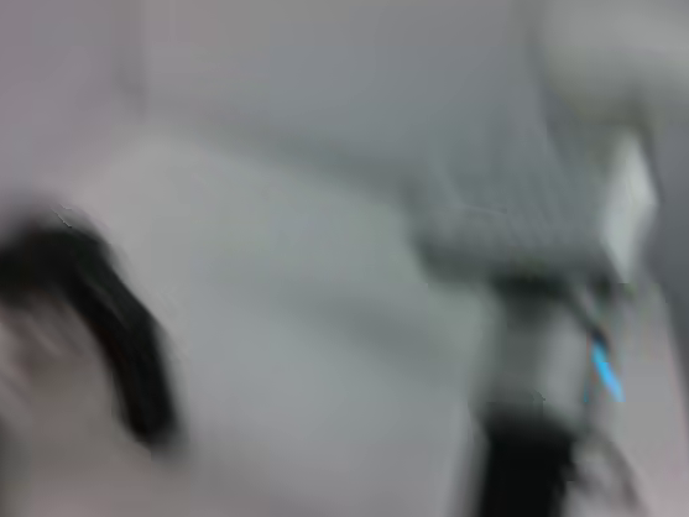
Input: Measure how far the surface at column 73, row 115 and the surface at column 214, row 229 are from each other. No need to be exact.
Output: Looks like 20cm.
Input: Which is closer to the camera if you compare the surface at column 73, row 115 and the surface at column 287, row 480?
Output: The surface at column 287, row 480, by the look of it.
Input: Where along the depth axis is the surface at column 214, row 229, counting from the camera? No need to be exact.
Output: Maybe 65cm.
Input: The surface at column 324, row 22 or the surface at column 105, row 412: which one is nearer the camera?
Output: The surface at column 105, row 412 is closest.
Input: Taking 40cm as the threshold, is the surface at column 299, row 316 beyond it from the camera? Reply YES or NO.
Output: YES.
